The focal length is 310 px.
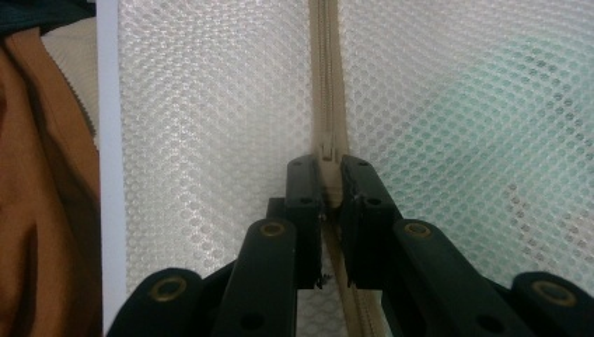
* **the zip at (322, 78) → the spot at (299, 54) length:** 1.3 centimeters
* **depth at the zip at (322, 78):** 11.3 centimeters
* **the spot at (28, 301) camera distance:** 16.7 centimeters
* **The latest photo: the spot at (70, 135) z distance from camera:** 17.9 centimeters
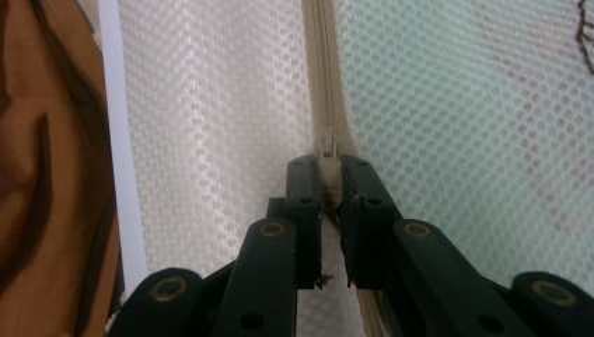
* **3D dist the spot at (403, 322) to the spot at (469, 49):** 11.8 centimeters
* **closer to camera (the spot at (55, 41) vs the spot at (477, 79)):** the spot at (477, 79)
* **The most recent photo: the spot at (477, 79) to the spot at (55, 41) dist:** 23.6 centimeters
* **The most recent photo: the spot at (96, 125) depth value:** 19.5 centimeters
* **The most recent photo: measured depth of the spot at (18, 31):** 17.7 centimeters
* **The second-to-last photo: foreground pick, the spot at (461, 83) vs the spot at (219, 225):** the spot at (219, 225)
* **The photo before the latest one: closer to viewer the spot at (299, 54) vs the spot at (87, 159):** the spot at (299, 54)
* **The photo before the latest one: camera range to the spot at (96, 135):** 18.4 centimeters
